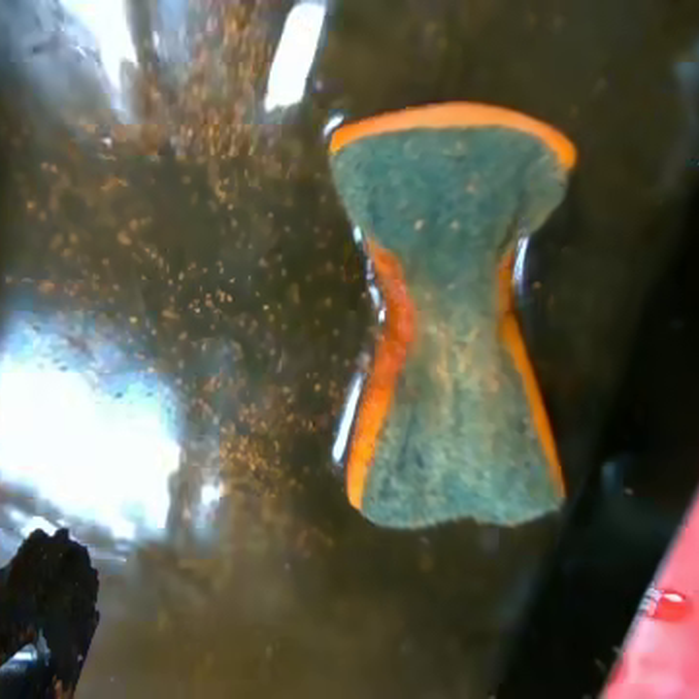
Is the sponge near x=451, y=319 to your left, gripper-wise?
nope
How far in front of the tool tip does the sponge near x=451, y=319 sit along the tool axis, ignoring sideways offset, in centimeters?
5.7 centimeters
